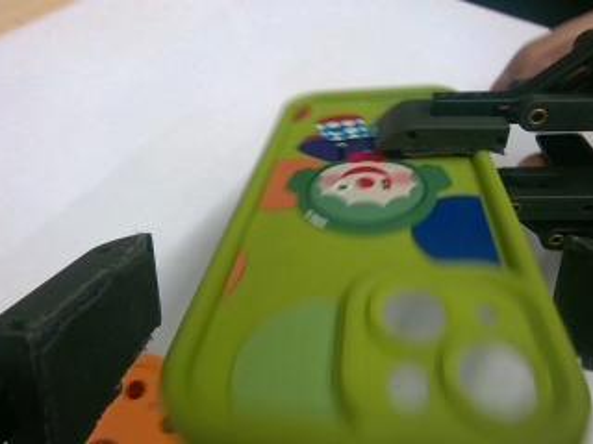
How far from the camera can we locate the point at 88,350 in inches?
2.65

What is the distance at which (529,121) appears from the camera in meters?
0.12

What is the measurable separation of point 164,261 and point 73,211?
63mm

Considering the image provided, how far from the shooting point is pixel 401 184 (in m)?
0.12

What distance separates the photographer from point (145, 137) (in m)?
0.27

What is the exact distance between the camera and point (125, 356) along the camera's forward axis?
0.08 m

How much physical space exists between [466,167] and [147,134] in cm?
21.5

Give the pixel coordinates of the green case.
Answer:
(371, 306)

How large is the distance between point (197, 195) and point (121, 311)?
0.17m

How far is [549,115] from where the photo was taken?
0.12m

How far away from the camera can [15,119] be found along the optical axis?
0.27 m

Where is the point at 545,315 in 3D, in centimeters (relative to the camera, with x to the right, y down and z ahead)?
(4.9, 1.8, 7.6)

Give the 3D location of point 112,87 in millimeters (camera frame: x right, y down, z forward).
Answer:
(-132, -96, 295)

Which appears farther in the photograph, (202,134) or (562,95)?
(202,134)

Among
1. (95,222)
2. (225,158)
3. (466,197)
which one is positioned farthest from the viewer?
(225,158)

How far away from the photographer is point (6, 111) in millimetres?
276

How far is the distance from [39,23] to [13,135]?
130mm

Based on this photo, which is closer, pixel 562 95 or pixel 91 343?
pixel 91 343
